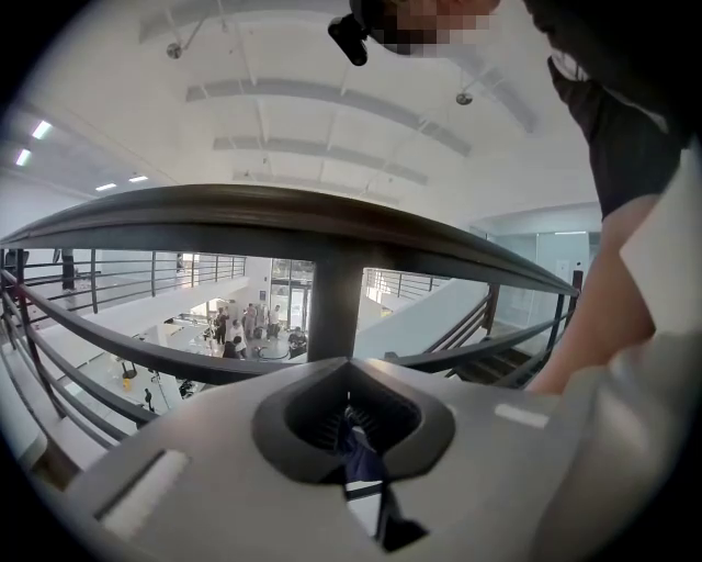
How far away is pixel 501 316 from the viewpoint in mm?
2762

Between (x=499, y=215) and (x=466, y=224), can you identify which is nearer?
(x=499, y=215)

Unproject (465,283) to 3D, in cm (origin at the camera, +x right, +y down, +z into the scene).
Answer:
(140.6, 4.2, 178.4)

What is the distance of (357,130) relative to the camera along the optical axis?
2060 mm

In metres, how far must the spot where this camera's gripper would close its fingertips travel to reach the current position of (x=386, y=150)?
3.391

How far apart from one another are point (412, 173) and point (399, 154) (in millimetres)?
636

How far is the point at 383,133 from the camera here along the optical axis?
6.773ft

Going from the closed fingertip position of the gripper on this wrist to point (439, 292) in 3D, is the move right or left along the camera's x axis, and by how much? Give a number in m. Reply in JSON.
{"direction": "right", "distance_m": 0.962}

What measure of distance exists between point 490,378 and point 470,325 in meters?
0.695

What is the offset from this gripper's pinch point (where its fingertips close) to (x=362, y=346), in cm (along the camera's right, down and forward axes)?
(10.9, 58.1, 141.3)

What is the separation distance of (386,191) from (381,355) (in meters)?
3.774

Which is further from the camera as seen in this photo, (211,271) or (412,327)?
(211,271)

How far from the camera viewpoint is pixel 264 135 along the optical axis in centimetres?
210.0

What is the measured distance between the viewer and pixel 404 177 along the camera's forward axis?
2.971m

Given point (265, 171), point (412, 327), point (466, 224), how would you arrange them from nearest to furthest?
point (412, 327) < point (466, 224) < point (265, 171)

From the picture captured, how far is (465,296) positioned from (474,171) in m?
2.036

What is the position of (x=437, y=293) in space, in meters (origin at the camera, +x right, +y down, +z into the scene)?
(0.940, 0.145, 1.672)

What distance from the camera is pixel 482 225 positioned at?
2.402 meters

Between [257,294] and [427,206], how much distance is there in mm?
5823

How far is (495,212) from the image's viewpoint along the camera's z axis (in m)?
1.788

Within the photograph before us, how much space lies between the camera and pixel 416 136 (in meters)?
2.006

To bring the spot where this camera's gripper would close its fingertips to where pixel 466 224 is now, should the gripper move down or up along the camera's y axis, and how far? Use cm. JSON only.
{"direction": "up", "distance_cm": 102.6}

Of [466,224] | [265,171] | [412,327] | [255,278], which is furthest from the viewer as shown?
[255,278]

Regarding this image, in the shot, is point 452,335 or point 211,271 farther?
point 211,271

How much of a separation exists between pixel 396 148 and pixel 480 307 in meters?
2.853

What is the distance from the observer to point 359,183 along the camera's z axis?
3600 mm

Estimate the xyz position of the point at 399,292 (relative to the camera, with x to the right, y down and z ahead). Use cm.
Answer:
(130.8, 32.4, 426.8)
